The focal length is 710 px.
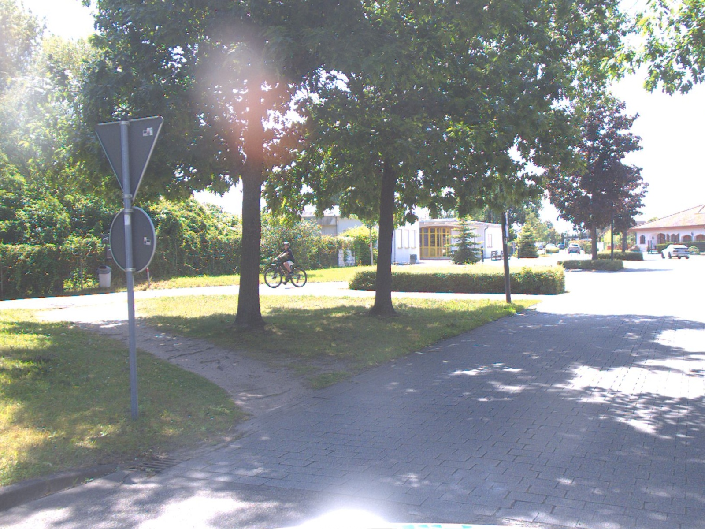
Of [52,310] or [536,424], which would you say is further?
[52,310]

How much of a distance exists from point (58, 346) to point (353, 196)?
7.58 m

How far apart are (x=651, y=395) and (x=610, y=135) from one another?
3690 centimetres

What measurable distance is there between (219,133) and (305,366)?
5.46 meters

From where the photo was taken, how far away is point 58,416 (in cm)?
686

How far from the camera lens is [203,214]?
105 ft

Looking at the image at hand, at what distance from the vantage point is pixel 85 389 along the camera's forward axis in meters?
8.02

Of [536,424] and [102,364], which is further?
[102,364]

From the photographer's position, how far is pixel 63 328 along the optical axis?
14.0m

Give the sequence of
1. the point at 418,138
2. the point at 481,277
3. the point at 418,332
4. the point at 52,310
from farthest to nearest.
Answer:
the point at 481,277, the point at 52,310, the point at 418,332, the point at 418,138

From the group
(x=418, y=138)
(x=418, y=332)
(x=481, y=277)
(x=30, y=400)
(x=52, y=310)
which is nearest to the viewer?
(x=30, y=400)

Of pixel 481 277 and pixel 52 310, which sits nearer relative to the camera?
pixel 52 310

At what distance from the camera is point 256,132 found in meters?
12.7

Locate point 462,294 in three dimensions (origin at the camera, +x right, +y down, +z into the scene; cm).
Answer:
(341, 88, 2196)

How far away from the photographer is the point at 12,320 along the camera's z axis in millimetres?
14874

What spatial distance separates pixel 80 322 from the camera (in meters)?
15.2

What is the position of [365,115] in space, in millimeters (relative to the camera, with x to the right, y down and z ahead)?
(238, -2610, 13034)

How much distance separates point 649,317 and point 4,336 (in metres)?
12.3

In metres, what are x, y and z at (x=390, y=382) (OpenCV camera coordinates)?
(0.46, 1.37, 8.67)

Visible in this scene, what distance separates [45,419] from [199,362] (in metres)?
3.73

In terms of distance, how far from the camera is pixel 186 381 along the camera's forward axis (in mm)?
8747

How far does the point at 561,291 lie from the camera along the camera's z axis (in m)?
23.5

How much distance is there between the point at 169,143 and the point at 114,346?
10.8 feet
